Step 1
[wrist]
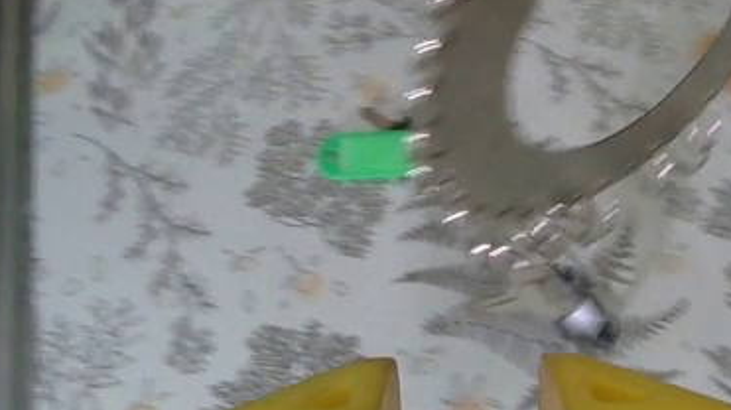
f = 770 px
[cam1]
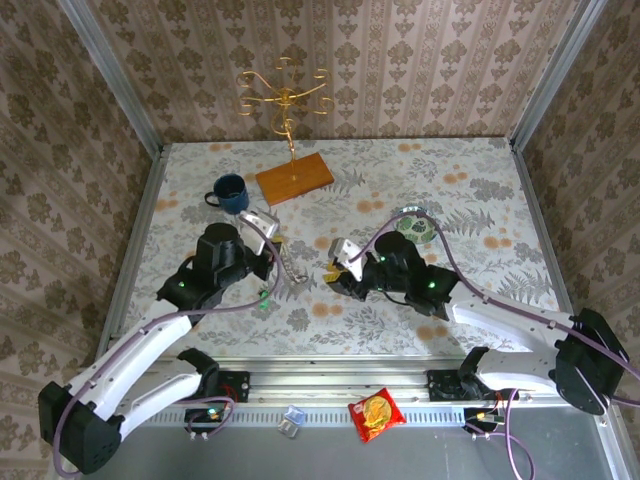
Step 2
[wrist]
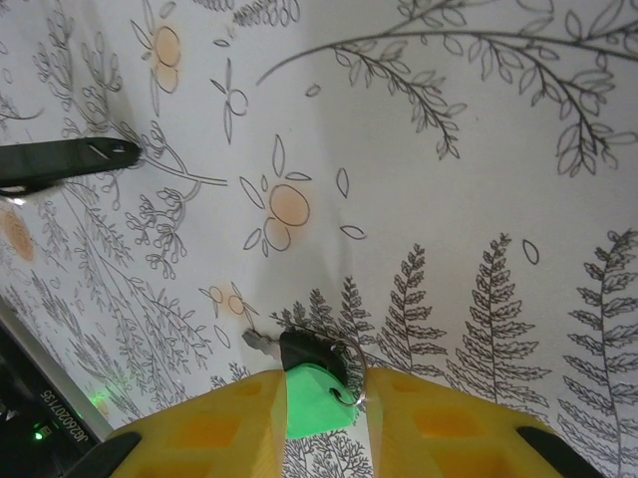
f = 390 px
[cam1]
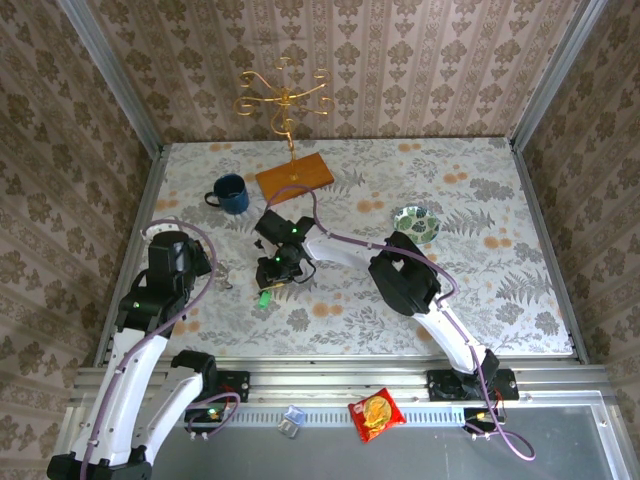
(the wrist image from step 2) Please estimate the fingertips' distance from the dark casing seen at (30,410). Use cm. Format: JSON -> {"estimate_cm": 25.1}
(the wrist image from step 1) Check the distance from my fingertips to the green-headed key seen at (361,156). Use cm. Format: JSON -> {"estimate_cm": 24.0}
